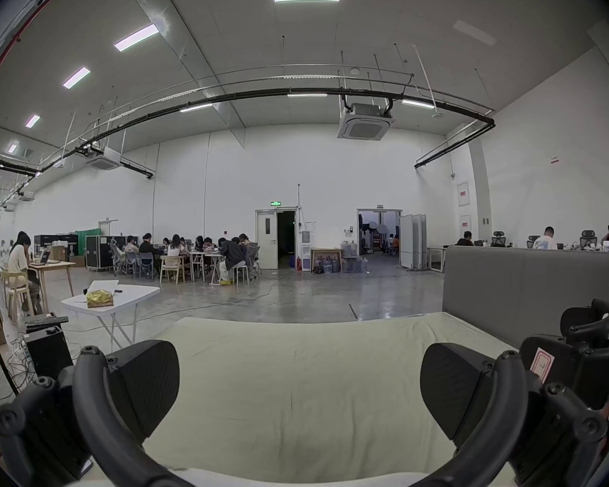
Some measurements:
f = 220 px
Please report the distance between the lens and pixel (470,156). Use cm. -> 597.5 cm.
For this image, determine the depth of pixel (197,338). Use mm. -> 1083 mm.
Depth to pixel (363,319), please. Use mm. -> 2726 mm.
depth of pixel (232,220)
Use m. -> 7.339 m.
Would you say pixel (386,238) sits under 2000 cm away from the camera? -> Yes.
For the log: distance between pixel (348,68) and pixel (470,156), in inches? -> 213.0 in.
